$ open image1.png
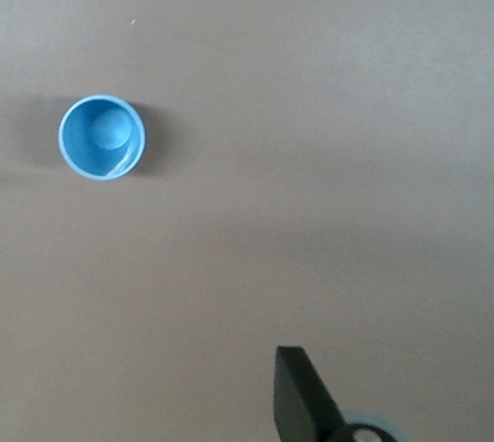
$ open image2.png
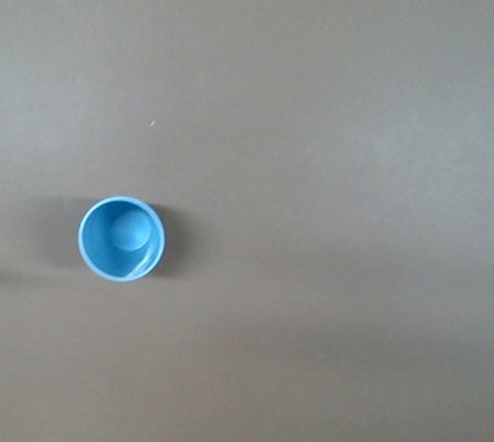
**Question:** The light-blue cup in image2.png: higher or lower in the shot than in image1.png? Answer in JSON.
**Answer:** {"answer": "lower"}

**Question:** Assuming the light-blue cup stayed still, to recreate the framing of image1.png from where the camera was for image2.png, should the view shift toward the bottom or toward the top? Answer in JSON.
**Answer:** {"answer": "toward the bottom"}

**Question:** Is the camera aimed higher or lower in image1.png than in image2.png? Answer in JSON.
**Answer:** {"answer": "lower"}

